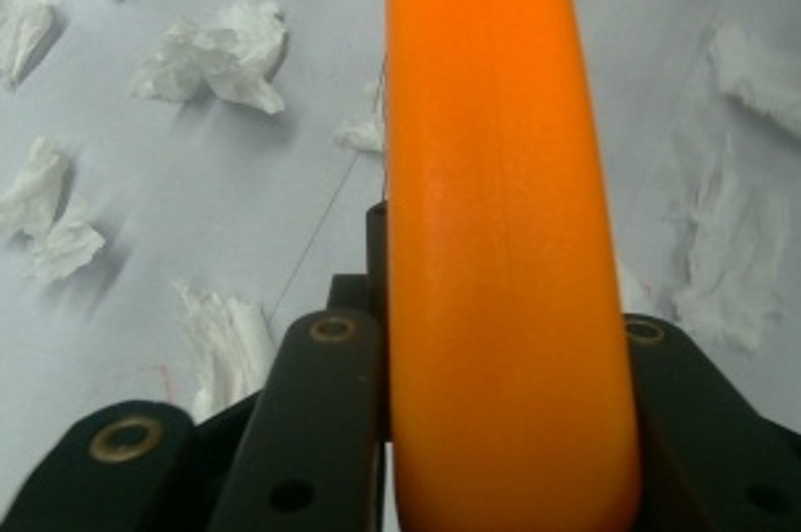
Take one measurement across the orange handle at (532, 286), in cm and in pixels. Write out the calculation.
Physical span ≈ 2.9 cm
Edges: (391, 293), (615, 282)
Apparent span = sqrt((615 - 391)^2 + (293 - 282)^2) = 224 px
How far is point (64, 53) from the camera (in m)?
0.204
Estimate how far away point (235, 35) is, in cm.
20.4
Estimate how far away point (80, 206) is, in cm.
19.5
